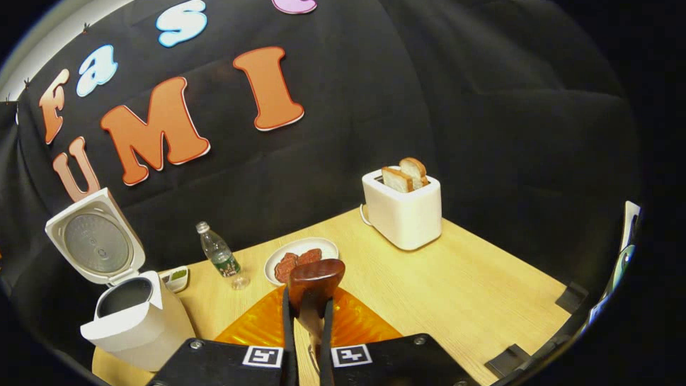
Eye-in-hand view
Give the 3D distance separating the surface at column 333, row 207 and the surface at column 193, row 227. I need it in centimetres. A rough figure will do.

52 centimetres.

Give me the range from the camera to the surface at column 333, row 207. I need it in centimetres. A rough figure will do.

82 centimetres.

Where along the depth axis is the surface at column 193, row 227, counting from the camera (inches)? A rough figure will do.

26 inches.

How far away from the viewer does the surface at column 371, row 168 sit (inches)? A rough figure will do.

32 inches.

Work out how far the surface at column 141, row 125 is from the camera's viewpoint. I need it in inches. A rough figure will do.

19 inches.

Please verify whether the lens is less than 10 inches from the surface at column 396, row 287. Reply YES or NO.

NO.

